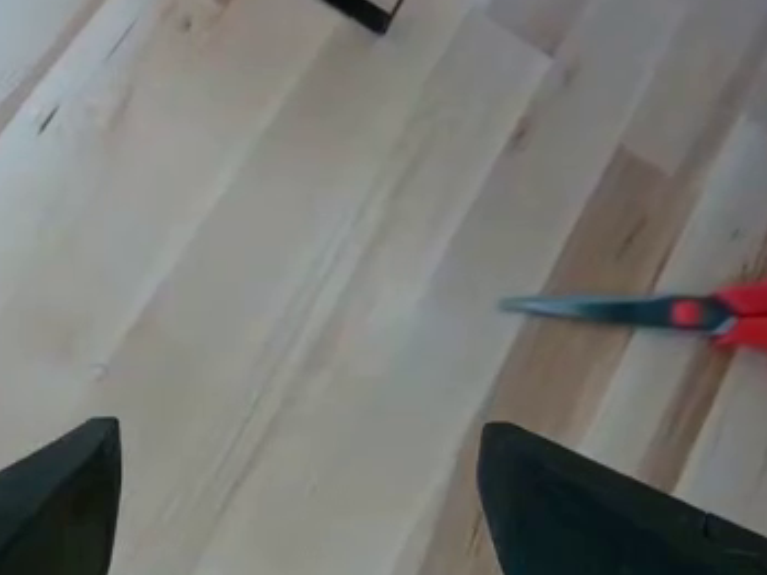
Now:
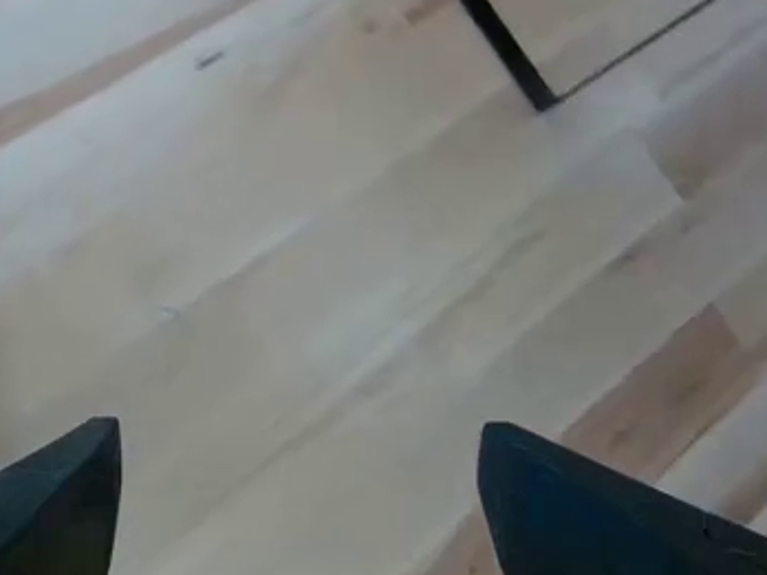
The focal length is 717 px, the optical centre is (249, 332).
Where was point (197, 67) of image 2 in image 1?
[38, 130]
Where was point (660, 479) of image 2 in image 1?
[636, 331]
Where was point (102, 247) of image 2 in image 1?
[14, 333]
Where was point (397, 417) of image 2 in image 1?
[356, 376]
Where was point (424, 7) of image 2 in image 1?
out of view
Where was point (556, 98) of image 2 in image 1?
[389, 14]
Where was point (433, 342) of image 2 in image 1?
[362, 292]
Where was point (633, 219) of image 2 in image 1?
[511, 96]
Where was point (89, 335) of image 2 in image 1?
[33, 420]
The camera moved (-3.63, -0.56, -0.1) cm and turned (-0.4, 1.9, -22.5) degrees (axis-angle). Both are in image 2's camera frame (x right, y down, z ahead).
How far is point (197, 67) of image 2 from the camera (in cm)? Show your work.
Match in image 1: (38, 130)
Lens distortion: small
Corrected for the turn = (38, 130) rotated by (0.4, -1.9, 22.5) degrees = (108, 52)
Parallax in x = 108 - 197 = -89 px
Pixels from centre = 108 - 249 = -141 px
Depth = (focal length * move right - pixels from centre * move ahead) / parallax = (717 * (-3.63) - (-141) * (-0.1)) / (-89) = (-2602.71 - 14.1) / (-89) = -2616.81 / (-89) = 29.4 cm
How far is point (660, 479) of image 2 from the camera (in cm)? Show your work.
Match in image 1: (636, 331)
Lens distortion: small
Corrected for the turn = (636, 331) rotated by (0.4, -1.9, 22.5) degrees = (579, 467)
Parallax in x = 579 - 660 = -81 px
Pixels from centre = 579 - 249 = 330 px
Depth = (focal length * move right - pixels from centre * move ahead) / parallax = (717 * (-3.63) - 330 * (-0.1)) / (-81) = (-2602.71 - (-33)) / (-81) = -2569.71 / (-81) = 31.7 cm
